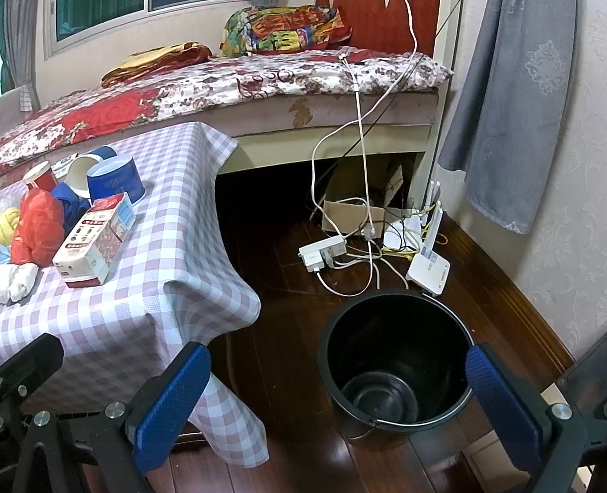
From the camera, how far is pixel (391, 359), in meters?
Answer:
0.568 m
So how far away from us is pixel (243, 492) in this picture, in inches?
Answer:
16.8 in
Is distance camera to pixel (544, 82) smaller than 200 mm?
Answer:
no
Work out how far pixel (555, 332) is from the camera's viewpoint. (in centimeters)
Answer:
55.1 cm
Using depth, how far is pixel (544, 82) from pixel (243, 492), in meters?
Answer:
0.915 m
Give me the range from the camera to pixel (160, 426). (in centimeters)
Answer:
7.0 cm
